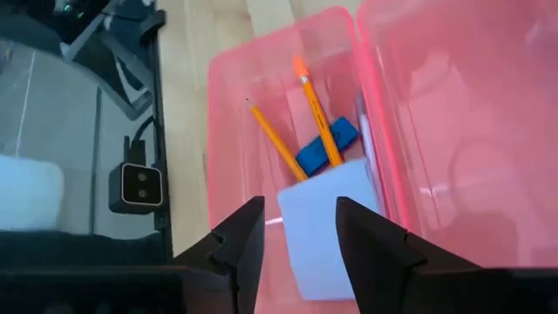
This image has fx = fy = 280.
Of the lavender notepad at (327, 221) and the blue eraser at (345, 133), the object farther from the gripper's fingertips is the blue eraser.
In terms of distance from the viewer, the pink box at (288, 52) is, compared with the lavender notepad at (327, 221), farther.
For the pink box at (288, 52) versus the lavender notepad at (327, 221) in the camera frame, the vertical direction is up.
